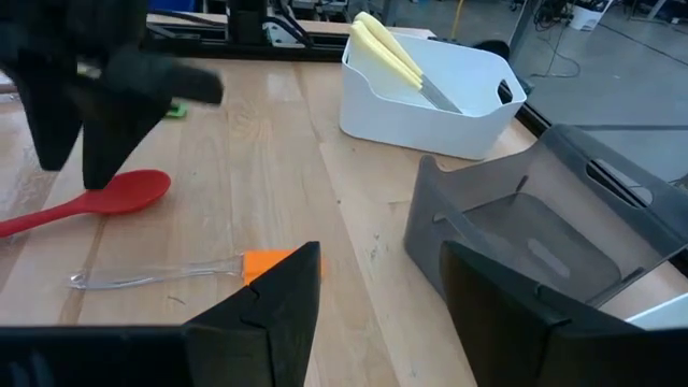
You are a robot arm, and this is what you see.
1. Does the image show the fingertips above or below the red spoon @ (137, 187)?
below
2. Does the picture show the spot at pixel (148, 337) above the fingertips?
no
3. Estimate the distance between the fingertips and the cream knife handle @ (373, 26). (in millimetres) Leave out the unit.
382
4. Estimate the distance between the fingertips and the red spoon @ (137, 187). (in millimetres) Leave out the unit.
250
